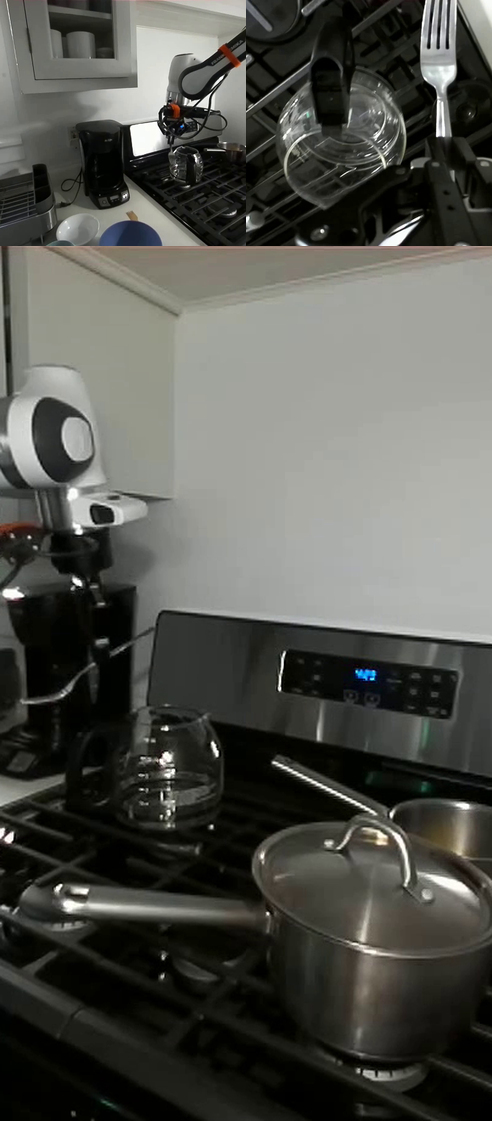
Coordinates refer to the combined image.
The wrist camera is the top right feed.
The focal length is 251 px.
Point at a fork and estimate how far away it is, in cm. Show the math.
Location: (438, 64)
Edge pixels: (420, 68), (456, 68)
Span in the image = 456 - 420 = 36 px
Actual span ≈ 2.6 cm
Depth = focal length * actual span / span in the image = 251 * 2.6 / 36 = 18.1 cm
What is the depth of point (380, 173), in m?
0.119
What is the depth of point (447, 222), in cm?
7.9
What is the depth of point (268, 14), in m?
0.324
